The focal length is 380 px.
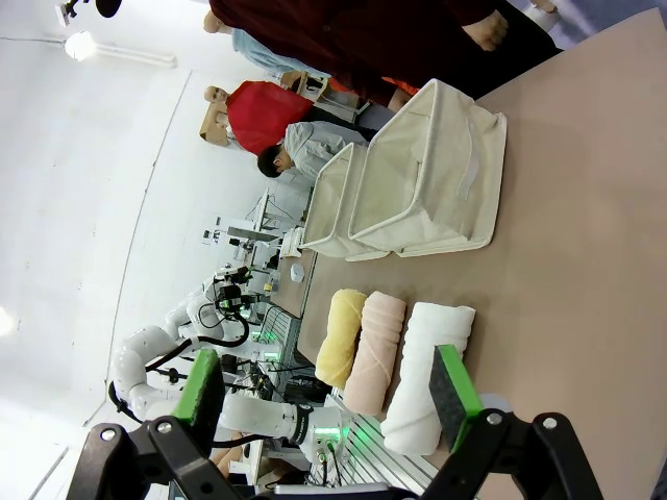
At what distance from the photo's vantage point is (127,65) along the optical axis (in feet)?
14.786

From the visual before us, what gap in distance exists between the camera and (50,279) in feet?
13.809

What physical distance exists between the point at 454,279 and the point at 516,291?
0.136 meters

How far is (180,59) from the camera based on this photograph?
456.6 cm

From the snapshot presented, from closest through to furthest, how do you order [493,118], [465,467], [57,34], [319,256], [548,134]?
[465,467], [548,134], [493,118], [319,256], [57,34]

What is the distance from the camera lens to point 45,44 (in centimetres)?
395.5

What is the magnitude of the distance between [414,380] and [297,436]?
726mm

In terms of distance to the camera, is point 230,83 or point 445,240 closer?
point 445,240

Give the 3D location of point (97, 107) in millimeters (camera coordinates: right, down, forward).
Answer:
(-3409, -2149, 4398)

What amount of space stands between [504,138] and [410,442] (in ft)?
1.497

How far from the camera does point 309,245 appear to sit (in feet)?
3.005

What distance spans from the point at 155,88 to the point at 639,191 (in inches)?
228.67

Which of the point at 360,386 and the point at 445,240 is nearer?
the point at 445,240

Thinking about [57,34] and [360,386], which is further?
[57,34]

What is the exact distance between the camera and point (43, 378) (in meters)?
4.062

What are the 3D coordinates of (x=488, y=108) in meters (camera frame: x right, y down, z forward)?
(0.262, -0.253, 0.575)

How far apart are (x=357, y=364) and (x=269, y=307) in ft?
8.170

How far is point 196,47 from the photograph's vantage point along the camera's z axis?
4.262m

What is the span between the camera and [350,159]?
2.508 feet

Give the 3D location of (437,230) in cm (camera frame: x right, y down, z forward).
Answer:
(14.1, -3.6, 50.7)

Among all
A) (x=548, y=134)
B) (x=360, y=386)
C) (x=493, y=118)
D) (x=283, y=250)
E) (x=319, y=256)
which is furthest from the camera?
(x=283, y=250)

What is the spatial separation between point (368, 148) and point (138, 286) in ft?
15.729

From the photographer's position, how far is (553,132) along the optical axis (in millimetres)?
419
